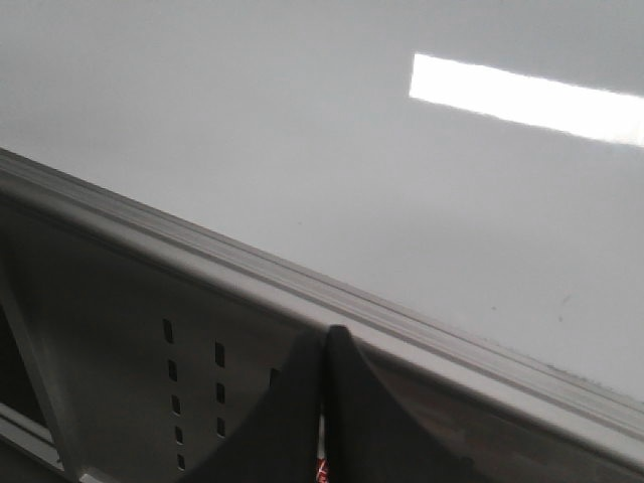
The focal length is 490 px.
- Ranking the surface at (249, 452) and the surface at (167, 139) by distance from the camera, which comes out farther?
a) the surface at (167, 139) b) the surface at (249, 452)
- a
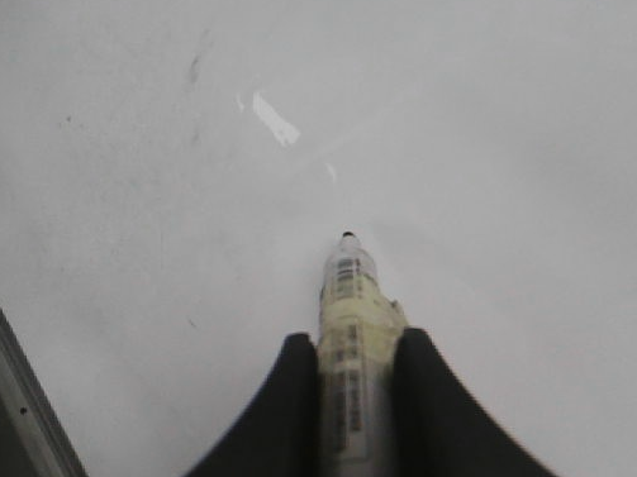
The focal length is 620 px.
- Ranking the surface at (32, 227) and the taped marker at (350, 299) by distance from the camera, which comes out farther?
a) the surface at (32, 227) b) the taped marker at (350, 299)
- a
